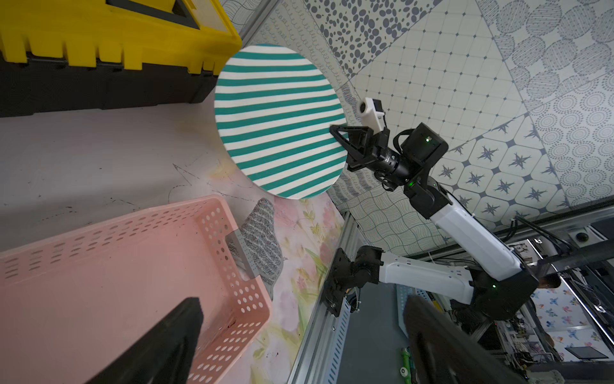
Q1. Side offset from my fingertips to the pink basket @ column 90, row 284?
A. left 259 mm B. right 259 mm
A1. A. left 259 mm

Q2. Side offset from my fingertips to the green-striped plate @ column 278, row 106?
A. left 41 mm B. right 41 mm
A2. A. left 41 mm

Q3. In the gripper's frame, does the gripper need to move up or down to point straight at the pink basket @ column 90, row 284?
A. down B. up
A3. A. down

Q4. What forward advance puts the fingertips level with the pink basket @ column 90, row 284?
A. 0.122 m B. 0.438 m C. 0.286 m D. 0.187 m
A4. A. 0.122 m

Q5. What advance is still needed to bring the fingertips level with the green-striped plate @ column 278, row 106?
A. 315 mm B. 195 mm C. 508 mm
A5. A. 315 mm

